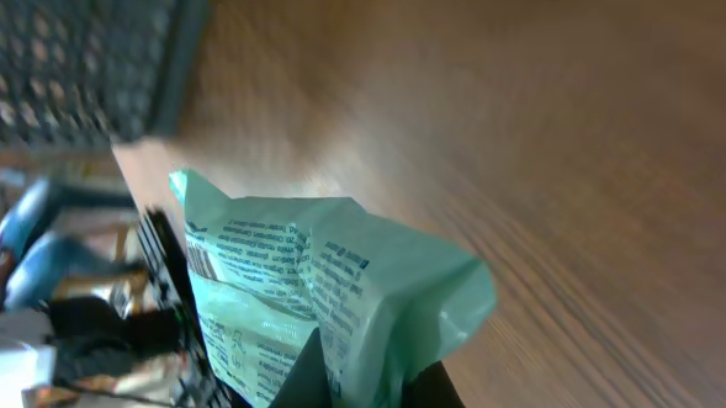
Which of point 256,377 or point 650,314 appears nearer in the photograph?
point 256,377

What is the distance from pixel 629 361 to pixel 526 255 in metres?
0.078

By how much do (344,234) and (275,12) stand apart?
42.0 cm

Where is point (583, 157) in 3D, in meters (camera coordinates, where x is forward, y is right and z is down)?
(0.237, 0.131, -0.028)

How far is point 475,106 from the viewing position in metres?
0.283

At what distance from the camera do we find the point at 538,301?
25.3cm

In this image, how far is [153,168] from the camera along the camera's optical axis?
0.646 metres

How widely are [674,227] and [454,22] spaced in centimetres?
19.5

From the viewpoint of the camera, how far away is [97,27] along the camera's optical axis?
462mm

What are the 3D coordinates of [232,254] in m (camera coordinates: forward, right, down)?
(0.111, -0.036, 0.014)

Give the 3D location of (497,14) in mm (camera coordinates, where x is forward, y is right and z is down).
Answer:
(272, 92, -130)

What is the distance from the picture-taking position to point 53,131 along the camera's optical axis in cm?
49.9

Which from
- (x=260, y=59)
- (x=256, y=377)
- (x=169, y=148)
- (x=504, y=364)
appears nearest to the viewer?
(x=256, y=377)

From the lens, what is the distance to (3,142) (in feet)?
1.561

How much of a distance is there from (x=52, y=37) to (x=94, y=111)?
9.5cm

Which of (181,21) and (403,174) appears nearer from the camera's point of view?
(403,174)

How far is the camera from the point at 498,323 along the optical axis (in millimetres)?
270

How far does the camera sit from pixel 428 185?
0.308 meters

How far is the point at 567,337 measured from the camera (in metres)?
0.242

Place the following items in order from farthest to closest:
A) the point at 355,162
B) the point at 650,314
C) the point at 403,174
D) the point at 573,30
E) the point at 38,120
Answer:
the point at 38,120 > the point at 355,162 > the point at 403,174 > the point at 573,30 > the point at 650,314

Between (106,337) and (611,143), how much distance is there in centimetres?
49.0

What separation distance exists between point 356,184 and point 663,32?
0.231 m

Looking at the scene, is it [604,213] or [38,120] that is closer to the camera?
[604,213]
